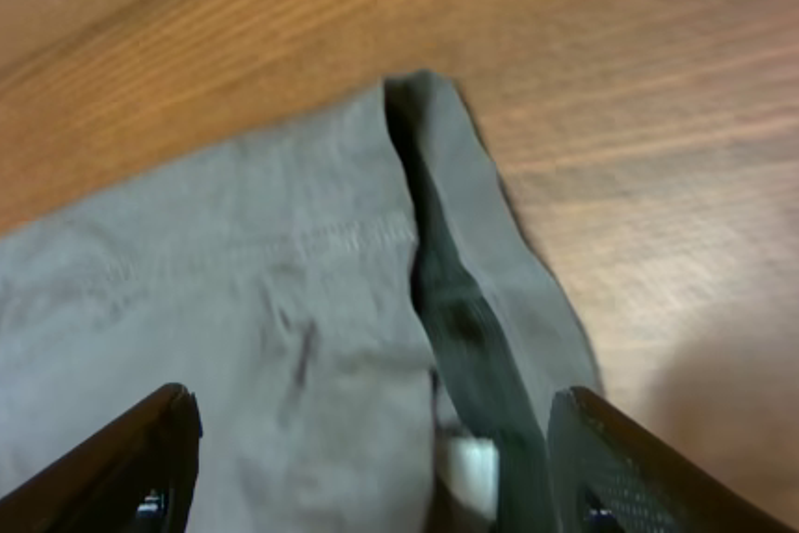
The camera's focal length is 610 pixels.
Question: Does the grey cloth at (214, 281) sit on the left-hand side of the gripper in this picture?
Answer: Yes.

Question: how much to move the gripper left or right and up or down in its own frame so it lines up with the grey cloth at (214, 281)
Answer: Left 7.3 cm, down 7.8 cm.

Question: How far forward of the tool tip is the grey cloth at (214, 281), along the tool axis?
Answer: Approximately 16.2 cm.

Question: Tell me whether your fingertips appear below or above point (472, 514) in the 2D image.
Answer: Above.

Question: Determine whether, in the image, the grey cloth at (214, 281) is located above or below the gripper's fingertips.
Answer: Above.

